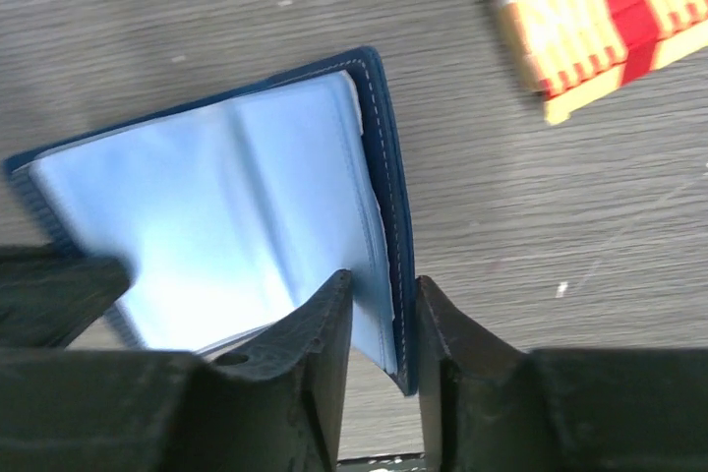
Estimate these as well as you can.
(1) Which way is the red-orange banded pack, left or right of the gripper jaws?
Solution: Right
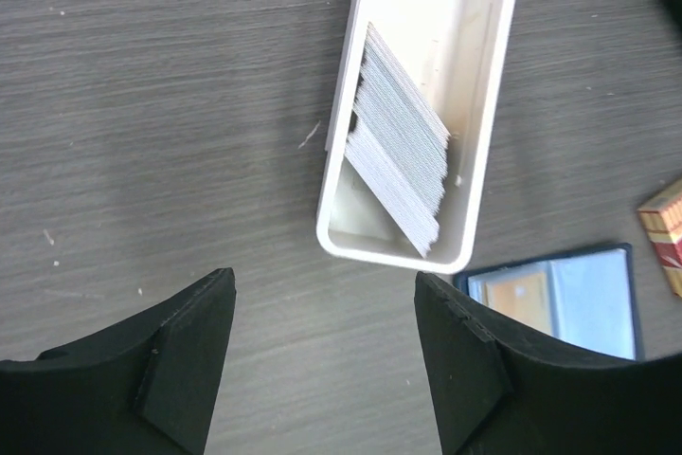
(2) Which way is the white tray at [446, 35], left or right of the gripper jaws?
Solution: Right
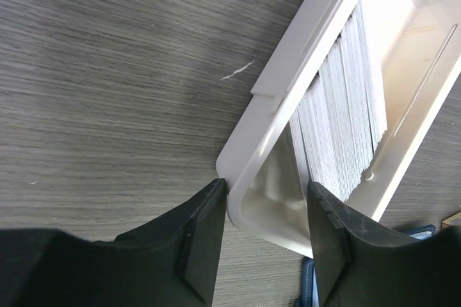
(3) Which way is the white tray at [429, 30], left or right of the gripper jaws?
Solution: Right
